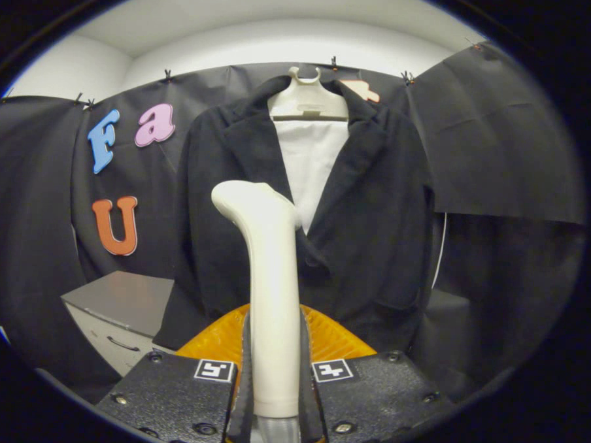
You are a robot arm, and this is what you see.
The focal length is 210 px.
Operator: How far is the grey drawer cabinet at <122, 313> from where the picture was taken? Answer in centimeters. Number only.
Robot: 31.0
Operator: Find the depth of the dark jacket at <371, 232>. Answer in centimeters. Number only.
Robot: 26.0
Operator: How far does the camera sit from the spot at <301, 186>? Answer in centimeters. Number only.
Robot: 26.7
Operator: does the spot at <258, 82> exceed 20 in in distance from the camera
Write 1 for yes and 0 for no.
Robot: 1
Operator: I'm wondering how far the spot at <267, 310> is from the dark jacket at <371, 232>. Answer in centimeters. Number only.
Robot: 19.9
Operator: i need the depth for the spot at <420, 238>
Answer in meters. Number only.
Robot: 0.266
